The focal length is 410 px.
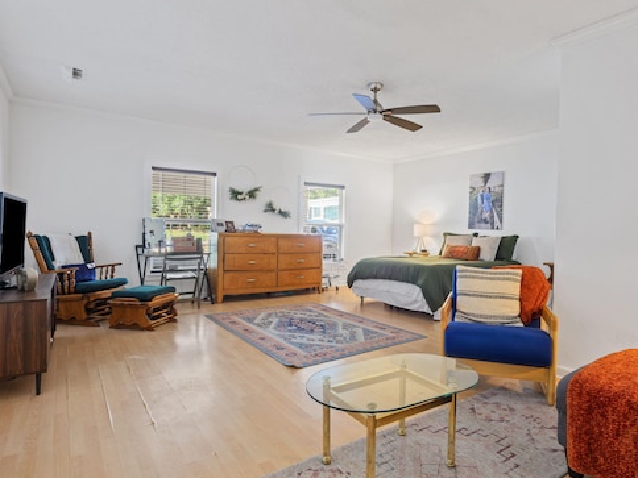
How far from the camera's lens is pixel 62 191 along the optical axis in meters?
5.21

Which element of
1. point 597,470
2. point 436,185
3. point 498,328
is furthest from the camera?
point 436,185

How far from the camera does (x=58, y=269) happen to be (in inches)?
173

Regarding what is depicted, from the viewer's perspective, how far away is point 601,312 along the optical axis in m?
2.67

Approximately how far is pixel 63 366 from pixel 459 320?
2994 millimetres

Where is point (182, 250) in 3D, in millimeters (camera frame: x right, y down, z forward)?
(-1845, 164, 5735)

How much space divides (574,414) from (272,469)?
1.32 metres

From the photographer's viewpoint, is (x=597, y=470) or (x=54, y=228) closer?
(x=597, y=470)

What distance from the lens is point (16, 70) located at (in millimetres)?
4059

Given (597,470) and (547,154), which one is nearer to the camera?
(597,470)

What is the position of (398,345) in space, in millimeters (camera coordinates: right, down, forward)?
(748, 992, 3716)

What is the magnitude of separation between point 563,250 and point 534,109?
2.40m

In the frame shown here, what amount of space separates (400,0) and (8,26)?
9.30 feet

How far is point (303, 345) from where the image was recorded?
12.0 ft

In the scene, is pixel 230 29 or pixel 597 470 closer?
pixel 597 470

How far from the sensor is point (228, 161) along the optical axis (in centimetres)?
628

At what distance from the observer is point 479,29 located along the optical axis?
282cm

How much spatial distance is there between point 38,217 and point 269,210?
2.97 metres

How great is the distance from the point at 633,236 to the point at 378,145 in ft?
14.7

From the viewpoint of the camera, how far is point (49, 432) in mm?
2207

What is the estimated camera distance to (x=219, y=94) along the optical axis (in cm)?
445

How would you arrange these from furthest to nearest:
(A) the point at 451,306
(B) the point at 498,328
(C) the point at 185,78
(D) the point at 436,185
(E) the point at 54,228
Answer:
(D) the point at 436,185
(E) the point at 54,228
(C) the point at 185,78
(A) the point at 451,306
(B) the point at 498,328

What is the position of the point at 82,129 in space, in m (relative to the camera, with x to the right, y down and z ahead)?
(-2.90, -1.35, 5.30)
